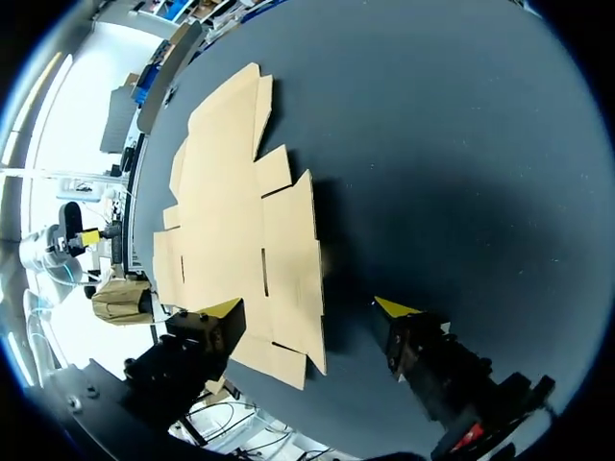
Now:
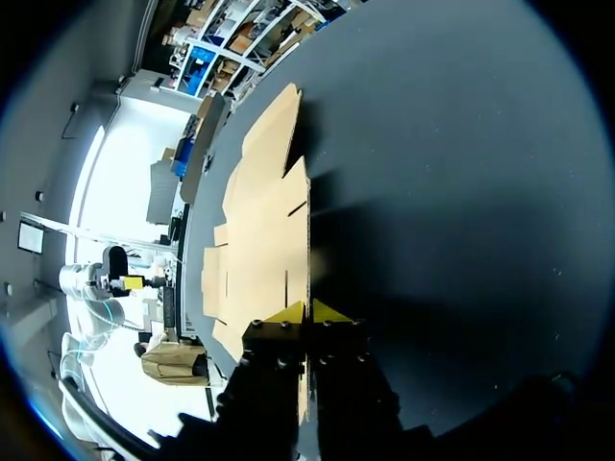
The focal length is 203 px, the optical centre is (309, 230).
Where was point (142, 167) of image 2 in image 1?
[102, 95]
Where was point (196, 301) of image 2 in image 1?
[145, 238]
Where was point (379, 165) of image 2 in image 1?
[325, 152]
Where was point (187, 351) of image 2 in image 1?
[133, 287]
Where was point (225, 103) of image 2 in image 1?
[201, 31]
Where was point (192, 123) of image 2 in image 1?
[162, 48]
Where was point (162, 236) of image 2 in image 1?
[114, 166]
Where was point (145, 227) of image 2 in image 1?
[98, 156]
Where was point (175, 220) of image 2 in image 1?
[128, 150]
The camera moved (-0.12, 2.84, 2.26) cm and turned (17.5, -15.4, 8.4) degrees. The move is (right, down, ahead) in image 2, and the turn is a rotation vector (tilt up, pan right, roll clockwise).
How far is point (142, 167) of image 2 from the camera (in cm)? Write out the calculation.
Same point in image 1: (102, 95)
Lens distortion: too large to triangulate
Depth: about 232.0 cm
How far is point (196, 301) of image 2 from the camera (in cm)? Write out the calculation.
Same point in image 1: (145, 238)
Lens distortion: too large to triangulate
Depth: about 48.2 cm
